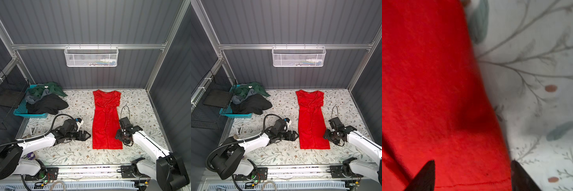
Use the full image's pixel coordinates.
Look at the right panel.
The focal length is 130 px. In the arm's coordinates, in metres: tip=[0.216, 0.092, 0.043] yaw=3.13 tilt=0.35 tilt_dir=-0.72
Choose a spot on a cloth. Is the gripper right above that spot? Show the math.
Cloth: at (405, 80)
Going straight down, the gripper lands at: (478, 148)
Gap right in the picture ≈ -0.064 m
Gap up in the picture ≈ 0.054 m
Picture right, in the arm's axes = (cos(yaw), sin(yaw)) = (cos(3.13), sin(3.13)) = (-1.000, 0.012)
Picture up, in the arm's axes = (-sin(yaw), cos(yaw)) = (-0.012, -1.000)
Move = gap right × picture right + gap up × picture up = -0.064 × (-1.000, 0.012) + 0.054 × (-0.012, -1.000) = (0.063, -0.055) m
Goal = tip + move = (0.216, 0.092) + (0.063, -0.055) = (0.279, 0.037) m
Length of the move = √(0.063² + (-0.055)²) = 0.084 m
Lined up (within 0.02 m)? 0.084 ≥ 0.02, so no
